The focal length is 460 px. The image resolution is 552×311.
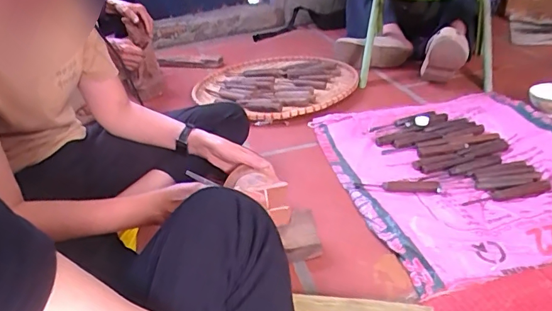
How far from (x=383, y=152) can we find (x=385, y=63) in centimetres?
61.4

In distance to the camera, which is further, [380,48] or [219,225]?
[380,48]

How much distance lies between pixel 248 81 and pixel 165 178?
589mm

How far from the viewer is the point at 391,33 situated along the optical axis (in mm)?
1399

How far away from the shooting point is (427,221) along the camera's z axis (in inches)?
31.82

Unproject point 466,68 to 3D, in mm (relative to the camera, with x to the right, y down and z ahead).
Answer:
(560, -254, 1374)

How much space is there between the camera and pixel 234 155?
0.851m

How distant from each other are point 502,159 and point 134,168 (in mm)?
729

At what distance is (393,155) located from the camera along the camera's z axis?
988 millimetres

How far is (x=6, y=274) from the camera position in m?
0.239

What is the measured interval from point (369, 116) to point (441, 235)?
42.5cm

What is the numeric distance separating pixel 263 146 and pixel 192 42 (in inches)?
34.48

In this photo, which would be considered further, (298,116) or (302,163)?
(298,116)

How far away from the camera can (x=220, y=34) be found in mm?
1786

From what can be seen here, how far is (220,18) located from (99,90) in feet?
3.177

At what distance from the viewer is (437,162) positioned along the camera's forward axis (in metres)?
0.955

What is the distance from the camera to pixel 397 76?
1.343 meters

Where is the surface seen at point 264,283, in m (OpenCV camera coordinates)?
(-0.010, 0.112, 0.407)

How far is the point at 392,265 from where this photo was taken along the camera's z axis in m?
0.740

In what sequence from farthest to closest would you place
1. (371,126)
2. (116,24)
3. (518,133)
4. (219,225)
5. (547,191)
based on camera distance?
(116,24) → (371,126) → (518,133) → (547,191) → (219,225)

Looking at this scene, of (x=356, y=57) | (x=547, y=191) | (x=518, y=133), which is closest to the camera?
(x=547, y=191)

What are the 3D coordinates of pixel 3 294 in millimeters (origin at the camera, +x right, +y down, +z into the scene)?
(-140, 71, 237)

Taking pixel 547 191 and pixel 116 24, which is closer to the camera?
pixel 547 191
